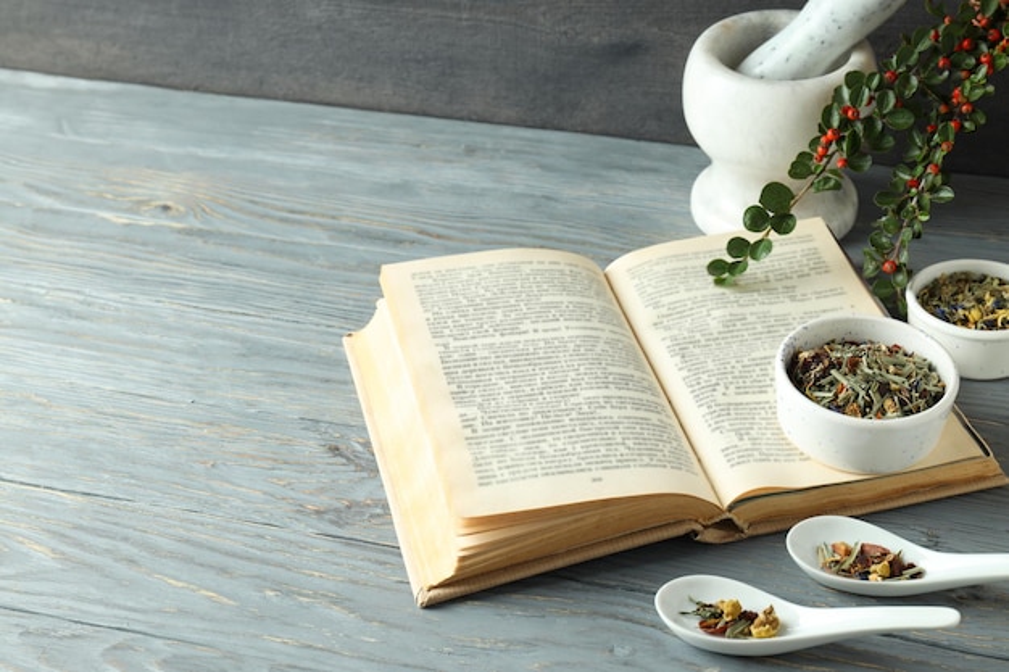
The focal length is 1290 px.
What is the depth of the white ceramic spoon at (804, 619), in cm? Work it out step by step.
Edge pixels: (659, 587), (952, 627)
Physical size across the line of sight ~ 17.9 cm
Apparent size = sqrt((952 - 659)**2 + (627 - 587)**2) = 296 px
Depth = focal length * physical size / apparent size = 1290 * 17.9 / 296 = 78.0 cm
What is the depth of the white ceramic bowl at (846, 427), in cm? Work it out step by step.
Edge pixels: (774, 390), (959, 390)
Physical size across the line of sight ~ 12.3 cm
Apparent size = 959 - 774 = 185 px
Depth = focal length * physical size / apparent size = 1290 * 12.3 / 185 = 85.8 cm
